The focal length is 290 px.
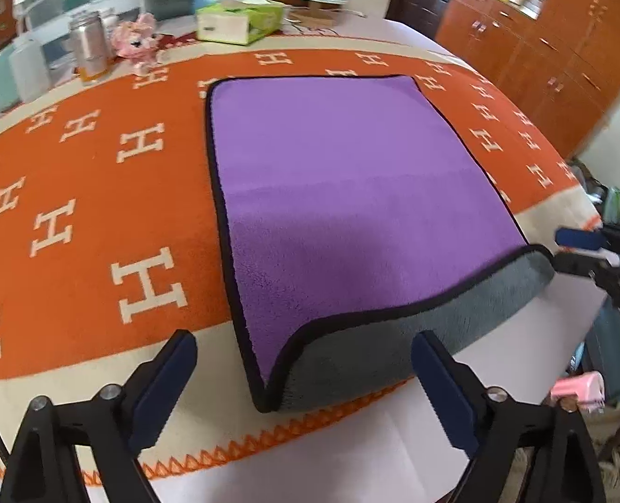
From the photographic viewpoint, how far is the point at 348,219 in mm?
215

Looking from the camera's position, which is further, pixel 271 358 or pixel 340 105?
pixel 340 105

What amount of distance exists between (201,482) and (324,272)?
0.512 ft

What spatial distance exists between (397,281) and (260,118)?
197mm

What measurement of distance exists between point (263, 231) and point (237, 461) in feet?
0.49

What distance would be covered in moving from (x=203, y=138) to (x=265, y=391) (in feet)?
0.73

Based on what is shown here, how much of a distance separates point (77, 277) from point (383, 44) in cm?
63.7

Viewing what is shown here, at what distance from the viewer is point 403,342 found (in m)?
0.16

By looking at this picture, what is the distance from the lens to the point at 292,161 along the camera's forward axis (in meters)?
0.23

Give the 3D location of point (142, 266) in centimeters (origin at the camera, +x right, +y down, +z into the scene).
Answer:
(-11.4, 1.0, 17.2)

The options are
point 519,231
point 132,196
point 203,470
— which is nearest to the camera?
point 203,470

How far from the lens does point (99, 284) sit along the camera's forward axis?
0.16 meters

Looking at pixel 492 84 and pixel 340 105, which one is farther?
pixel 492 84

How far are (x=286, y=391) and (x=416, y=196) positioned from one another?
197mm

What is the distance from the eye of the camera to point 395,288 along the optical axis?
19.3cm

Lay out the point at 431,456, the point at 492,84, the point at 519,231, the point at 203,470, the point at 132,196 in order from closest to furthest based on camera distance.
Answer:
the point at 203,470
the point at 431,456
the point at 132,196
the point at 519,231
the point at 492,84

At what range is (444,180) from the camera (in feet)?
0.86

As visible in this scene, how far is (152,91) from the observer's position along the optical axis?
0.896ft

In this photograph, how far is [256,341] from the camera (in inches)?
6.28

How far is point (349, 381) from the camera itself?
140 mm

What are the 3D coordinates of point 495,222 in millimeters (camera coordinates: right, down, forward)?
(192, -31, 250)

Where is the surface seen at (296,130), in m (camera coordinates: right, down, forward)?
(-0.012, -0.116, 0.256)

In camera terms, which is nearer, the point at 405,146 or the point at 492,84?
the point at 405,146
